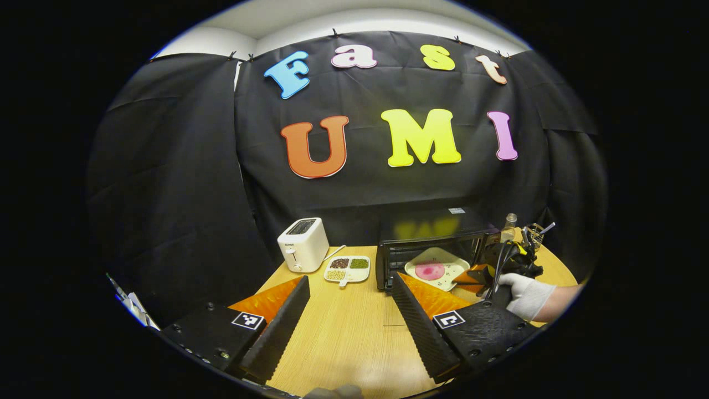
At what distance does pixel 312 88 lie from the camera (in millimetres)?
640

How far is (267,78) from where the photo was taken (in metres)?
0.600

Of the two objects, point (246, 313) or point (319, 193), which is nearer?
point (246, 313)

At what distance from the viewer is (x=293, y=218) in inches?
30.76

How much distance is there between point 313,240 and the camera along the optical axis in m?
0.559

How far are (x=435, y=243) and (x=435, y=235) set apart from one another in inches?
0.93

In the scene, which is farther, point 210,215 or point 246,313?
point 210,215

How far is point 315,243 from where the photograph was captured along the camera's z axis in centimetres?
57.5

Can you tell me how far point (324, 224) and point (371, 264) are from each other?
0.303 m

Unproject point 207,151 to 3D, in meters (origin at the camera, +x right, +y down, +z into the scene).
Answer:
(-0.567, -0.231, 0.494)

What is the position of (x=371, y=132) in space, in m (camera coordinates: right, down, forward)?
(0.082, -0.337, 0.688)

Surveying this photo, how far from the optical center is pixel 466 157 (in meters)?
0.651

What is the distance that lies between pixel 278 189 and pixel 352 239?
0.418 meters

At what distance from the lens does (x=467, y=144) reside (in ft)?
2.117

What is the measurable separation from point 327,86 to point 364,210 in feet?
2.208

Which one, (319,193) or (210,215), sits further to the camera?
(319,193)

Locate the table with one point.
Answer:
(344, 344)

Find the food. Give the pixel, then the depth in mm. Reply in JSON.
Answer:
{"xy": [430, 270], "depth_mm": 418}

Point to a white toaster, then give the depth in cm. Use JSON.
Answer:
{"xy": [302, 244], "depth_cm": 51.4}

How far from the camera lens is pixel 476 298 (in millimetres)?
313
